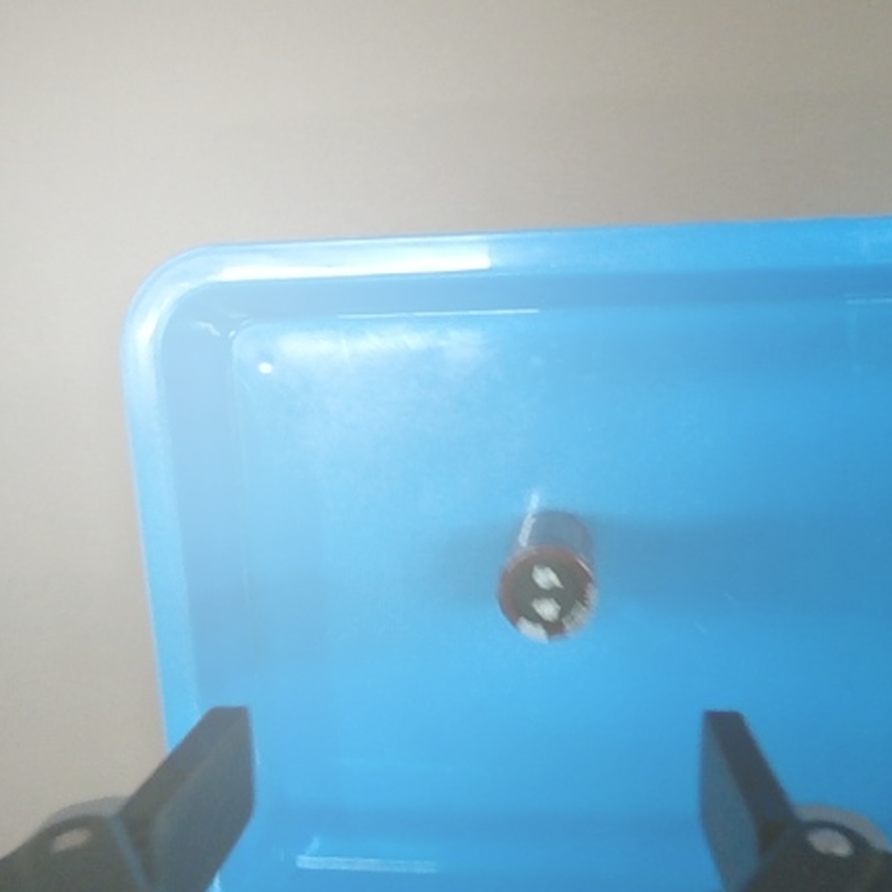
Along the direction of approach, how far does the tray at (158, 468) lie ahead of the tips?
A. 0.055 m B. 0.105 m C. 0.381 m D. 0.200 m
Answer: B.
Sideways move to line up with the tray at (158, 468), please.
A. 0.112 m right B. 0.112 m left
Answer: B.
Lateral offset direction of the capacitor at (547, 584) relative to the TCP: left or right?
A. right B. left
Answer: A.
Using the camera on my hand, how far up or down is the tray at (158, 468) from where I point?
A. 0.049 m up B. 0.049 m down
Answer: A.
